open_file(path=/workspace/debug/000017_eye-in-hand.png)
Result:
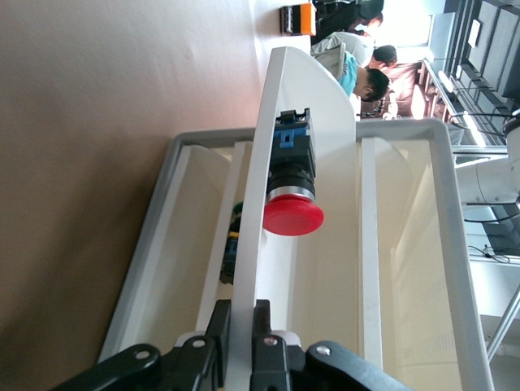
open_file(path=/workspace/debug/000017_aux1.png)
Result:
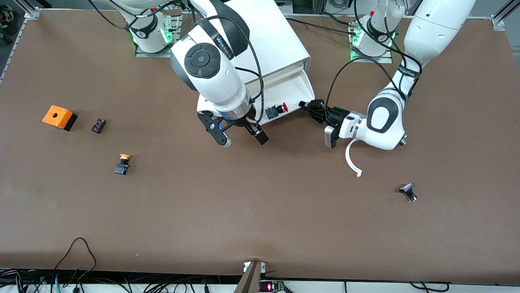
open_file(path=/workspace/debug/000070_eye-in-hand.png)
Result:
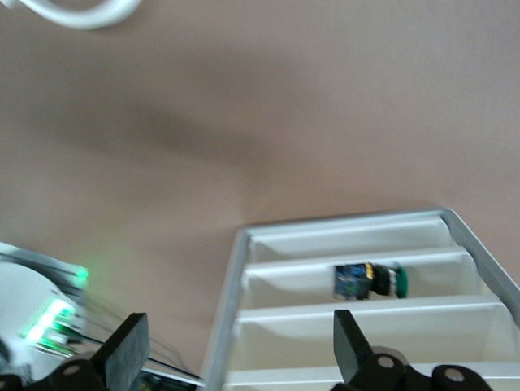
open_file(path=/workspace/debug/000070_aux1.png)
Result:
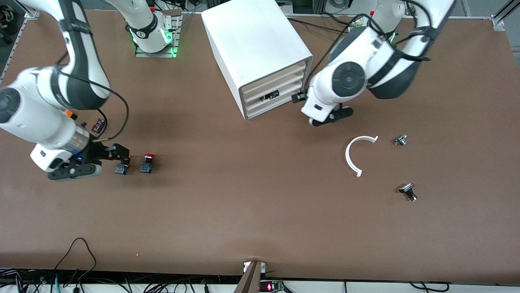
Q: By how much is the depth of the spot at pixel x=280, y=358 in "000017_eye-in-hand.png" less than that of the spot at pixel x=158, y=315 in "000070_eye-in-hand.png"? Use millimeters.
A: 485 mm
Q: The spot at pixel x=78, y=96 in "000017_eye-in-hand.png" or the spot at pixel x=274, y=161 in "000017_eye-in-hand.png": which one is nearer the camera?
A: The spot at pixel x=274, y=161 in "000017_eye-in-hand.png"
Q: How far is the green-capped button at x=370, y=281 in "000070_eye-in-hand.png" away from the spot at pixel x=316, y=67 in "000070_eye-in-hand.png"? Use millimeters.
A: 240 mm
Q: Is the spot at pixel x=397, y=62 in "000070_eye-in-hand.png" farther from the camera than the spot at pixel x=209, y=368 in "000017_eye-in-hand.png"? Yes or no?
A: Yes
